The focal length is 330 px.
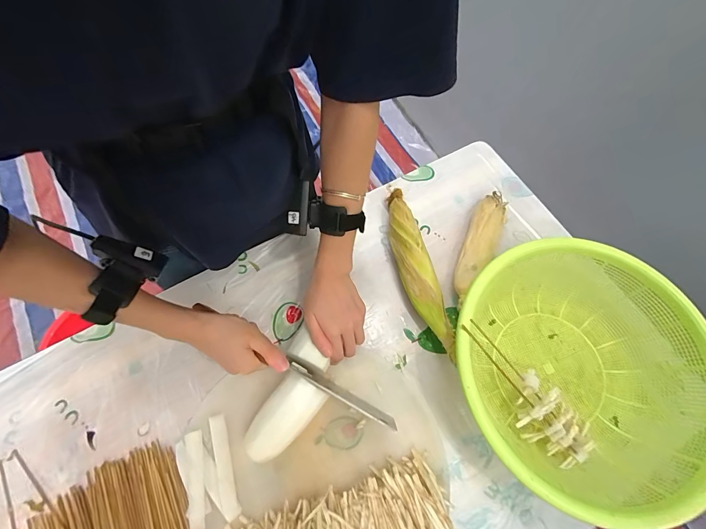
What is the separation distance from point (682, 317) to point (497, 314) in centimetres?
22.6

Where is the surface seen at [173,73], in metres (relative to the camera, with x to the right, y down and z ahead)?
(-0.116, -0.123, 0.218)

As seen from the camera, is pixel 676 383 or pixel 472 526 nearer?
pixel 472 526

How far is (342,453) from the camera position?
1.451 feet

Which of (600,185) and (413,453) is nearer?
(413,453)

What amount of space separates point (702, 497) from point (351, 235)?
479 mm

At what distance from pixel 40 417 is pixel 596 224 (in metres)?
1.576

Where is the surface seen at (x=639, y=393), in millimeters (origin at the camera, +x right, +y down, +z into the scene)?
(420, 189, 475)

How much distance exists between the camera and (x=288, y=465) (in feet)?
1.410

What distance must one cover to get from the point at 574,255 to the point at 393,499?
41.6cm

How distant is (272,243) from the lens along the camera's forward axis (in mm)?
565

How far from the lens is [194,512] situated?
40.0 cm

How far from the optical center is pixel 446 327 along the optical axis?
0.471 meters

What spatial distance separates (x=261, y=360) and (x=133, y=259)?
7.05 inches

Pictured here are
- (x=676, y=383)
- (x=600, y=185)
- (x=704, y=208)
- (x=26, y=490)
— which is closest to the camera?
(x=26, y=490)

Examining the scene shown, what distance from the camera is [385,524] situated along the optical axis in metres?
0.369

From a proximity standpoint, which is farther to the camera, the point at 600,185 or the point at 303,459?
the point at 600,185

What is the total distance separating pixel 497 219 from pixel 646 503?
38.8cm

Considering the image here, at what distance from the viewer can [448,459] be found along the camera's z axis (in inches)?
17.31

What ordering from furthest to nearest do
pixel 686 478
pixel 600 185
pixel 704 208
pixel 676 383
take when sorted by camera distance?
pixel 600 185
pixel 704 208
pixel 676 383
pixel 686 478

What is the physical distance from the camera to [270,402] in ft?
1.372

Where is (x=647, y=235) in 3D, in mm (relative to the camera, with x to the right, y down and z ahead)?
(1012, -100, 1118)

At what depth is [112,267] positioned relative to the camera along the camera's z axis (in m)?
0.335
